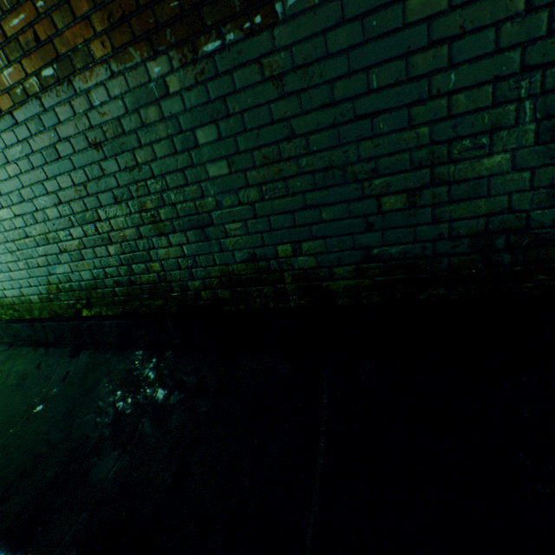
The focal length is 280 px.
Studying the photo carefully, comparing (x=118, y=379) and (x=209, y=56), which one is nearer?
(x=209, y=56)

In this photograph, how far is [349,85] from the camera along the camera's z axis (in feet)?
4.15

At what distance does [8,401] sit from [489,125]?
4023 millimetres

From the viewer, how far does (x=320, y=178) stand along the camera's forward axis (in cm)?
148

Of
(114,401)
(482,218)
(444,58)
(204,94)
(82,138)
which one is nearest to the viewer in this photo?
(444,58)

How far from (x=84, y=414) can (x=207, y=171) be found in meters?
2.04

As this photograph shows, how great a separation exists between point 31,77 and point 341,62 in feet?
6.22

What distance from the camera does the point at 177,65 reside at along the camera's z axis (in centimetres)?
144

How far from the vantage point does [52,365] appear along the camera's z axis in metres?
2.63

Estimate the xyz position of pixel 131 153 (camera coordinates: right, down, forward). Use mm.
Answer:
(-927, -790, 1761)

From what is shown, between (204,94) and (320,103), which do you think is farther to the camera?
(204,94)

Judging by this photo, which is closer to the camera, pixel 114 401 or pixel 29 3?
pixel 29 3

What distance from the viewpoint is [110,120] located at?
1.70 m

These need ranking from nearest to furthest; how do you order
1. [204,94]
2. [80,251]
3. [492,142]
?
[492,142]
[204,94]
[80,251]

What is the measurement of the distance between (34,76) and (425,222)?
8.11 feet

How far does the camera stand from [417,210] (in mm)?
1407

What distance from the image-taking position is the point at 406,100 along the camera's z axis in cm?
123

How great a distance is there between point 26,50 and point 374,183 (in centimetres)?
218

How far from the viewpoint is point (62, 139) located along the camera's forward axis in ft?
6.13

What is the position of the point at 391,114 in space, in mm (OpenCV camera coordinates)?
(520, -745, 1265)

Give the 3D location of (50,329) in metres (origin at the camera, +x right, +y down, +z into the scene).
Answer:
(-2.31, 0.53, 2.83)

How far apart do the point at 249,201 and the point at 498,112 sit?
1223mm

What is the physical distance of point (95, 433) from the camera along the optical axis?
1.97 meters
